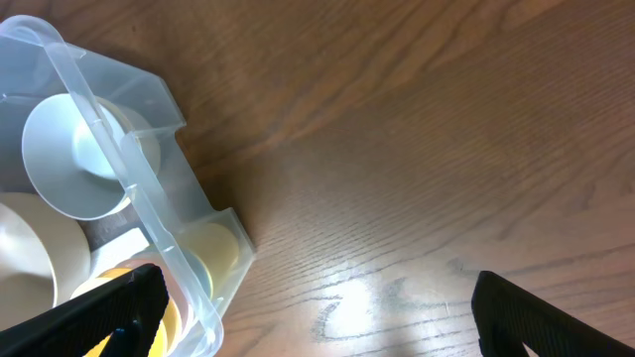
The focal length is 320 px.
- depth at the spot at column 393, row 161: 318 mm.
- the spot at column 542, row 35 range from camera: 275 mm.
- d(the spot at column 146, row 21, the spot at column 542, row 35): 382 mm.
- camera-to-spot at column 375, row 157 distance: 320 mm.
- the spot at column 431, row 324 camera range: 341 mm.
- direct distance the spot at column 375, row 157–the spot at column 40, row 154: 331 mm.
- the spot at column 146, row 21 depth estimate: 337 mm.
